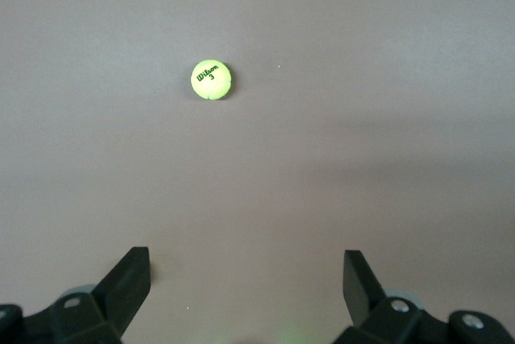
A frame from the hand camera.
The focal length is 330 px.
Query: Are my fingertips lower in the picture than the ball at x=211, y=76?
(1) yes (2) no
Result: 1
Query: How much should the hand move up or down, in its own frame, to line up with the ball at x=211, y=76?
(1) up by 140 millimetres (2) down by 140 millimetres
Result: 1
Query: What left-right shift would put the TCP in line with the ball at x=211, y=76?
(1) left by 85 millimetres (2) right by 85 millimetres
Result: 1
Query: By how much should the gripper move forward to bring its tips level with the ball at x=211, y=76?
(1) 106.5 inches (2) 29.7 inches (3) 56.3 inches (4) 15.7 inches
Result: 4
